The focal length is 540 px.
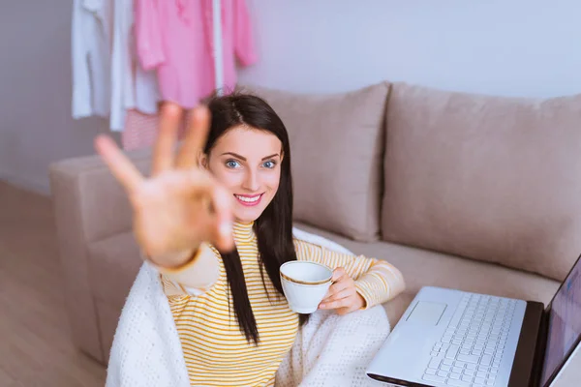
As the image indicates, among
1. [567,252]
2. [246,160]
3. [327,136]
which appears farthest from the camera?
[327,136]

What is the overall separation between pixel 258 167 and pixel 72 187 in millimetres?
906

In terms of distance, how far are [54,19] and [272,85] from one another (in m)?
1.64

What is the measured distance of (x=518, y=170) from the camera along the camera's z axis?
1.24 metres

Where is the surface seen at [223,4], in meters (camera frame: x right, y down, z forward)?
(-0.25, -0.71, 2.02)

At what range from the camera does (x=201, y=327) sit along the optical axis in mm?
873

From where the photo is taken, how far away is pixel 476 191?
1292 millimetres

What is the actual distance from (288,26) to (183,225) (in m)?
1.73

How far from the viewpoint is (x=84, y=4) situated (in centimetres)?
216

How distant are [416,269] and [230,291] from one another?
2.04 ft

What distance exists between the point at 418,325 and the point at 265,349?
0.27m

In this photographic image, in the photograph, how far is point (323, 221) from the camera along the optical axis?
1.57 metres

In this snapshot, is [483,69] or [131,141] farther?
[131,141]

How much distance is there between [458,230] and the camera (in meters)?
1.34

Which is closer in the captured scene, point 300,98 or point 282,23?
point 300,98

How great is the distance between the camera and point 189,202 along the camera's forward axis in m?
0.41

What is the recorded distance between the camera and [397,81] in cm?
165

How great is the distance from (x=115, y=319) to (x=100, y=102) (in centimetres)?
124

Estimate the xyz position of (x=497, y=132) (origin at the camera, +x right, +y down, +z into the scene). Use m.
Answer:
(0.49, -0.15, 1.28)

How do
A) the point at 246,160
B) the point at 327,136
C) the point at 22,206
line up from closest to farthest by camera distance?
the point at 246,160 → the point at 327,136 → the point at 22,206

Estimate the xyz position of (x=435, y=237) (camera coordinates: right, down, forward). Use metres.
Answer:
(0.38, 0.11, 1.39)

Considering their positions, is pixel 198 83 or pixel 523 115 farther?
pixel 198 83

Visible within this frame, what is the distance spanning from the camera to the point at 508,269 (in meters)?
1.33
